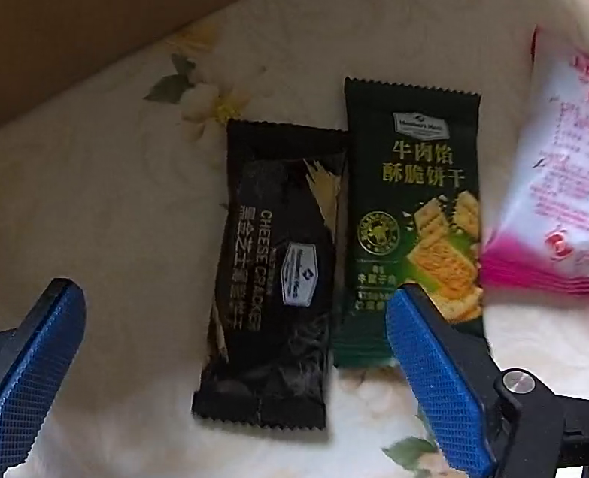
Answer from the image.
As the crow flies, the surface at column 204, row 310 to the surface at column 362, row 65 is 4 inches.
Relative to the camera, the surface at column 385, row 283 sits at a depth of 6 inches.
The estimated depth of the surface at column 256, row 473 from the camera is 5 inches.
Looking through the camera, the surface at column 587, row 243 is about 6 inches away.
The distance between the camera and the surface at column 170, row 254 comes out to 6 inches.
